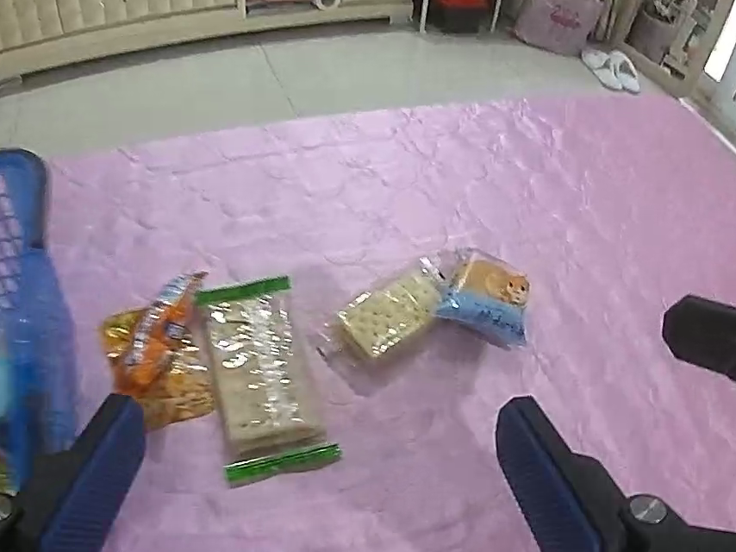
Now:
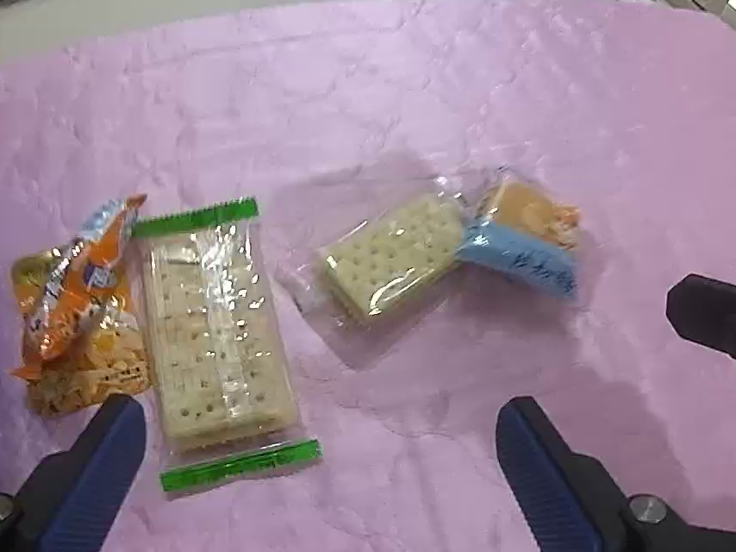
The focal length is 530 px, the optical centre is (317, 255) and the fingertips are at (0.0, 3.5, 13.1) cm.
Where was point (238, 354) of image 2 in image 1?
[280, 384]
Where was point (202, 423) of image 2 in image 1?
[255, 432]
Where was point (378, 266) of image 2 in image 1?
[379, 323]
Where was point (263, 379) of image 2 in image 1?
[298, 402]
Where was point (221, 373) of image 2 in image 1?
[267, 398]
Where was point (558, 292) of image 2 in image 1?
[512, 339]
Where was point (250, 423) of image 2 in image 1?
[289, 432]
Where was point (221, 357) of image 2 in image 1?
[268, 386]
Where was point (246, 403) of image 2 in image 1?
[286, 418]
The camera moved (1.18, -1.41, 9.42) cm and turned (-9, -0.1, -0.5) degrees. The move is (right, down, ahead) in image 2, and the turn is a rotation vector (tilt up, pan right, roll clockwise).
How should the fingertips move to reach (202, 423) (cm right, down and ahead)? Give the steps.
Match in image 1: (255, 432)
Lens distortion: small
With the camera's turn undone = (255, 432) rotated by (9, 0.1, 0.5) degrees = (257, 343)
Shift in y = 343 - 423 = -80 px
Pixels from centre = 343 - 255 = 88 px
Depth = (focal length × move down - pixels from centre × move ahead) / shift = (530 × (-1.41) - 88 × 9.42) / (-80) = (-747.3 - 828.96) / (-80) = -1576.26 / (-80) = 19.7 cm
Right of the camera ≈ -4.6 cm
Down from the camera ≈ 6.6 cm
From the fingertips = (right, down, depth) - fingertips = (-4.6, 6.6, 19.7) - (0.0, 3.5, 13.1) = (-4.6, 3.1, 6.6) cm
Is that point where the fingertips would close? no
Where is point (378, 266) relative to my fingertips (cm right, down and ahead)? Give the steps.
Match in image 1: (379, 323)
Lens distortion: small
With the camera's turn undone = (379, 323) rotated by (9, 0.1, 0.5) degrees = (379, 240)
Shift in y = 240 - 266 = -26 px
Pixels from centre = 240 - 255 = -15 px
Depth = (focal length × move down - pixels from centre × move ahead) / shift = (530 × (-1.41) - (-15) × 9.42) / (-26) = (-747.3 - (-141.3)) / (-26) = -606 / (-26) = 23.3 cm
Right of the camera = (x - centre x) × depth / focal length = (378 - 317) × 23.3 / 530 = 2.7 cm
Down from the camera = (y - centre y) × depth / focal length = (266 - 255) × 23.3 / 530 = 0.5 cm
From the fingertips = (right, down, depth) - fingertips = (2.7, 0.5, 23.3) - (0.0, 3.5, 13.1) = (2.7, -3.0, 10.2) cm
Is that point where the fingertips would close? no
